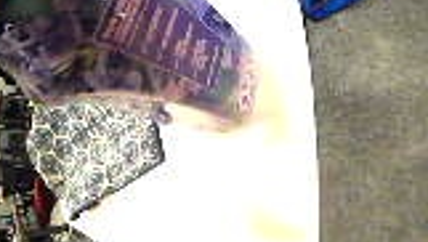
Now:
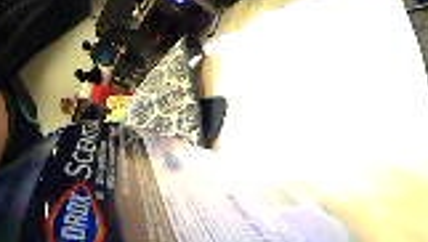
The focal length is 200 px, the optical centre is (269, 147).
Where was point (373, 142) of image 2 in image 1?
[258, 20]
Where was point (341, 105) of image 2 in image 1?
[237, 4]
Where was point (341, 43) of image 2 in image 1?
out of view
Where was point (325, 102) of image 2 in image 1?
[226, 6]
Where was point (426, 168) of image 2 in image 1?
[293, 25]
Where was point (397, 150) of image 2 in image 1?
[273, 20]
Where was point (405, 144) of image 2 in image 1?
[278, 16]
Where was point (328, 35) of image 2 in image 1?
out of view
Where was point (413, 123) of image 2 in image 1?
[282, 3]
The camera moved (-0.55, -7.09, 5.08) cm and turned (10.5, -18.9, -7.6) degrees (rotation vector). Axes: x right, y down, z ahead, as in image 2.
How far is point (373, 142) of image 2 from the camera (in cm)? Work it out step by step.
Same point in image 1: (258, 20)
Lens distortion: too large to triangulate
Estimated depth ≈ 10.6 cm
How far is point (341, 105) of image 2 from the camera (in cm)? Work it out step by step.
Same point in image 1: (237, 4)
Lens distortion: too large to triangulate
Estimated depth ≈ 12.6 cm
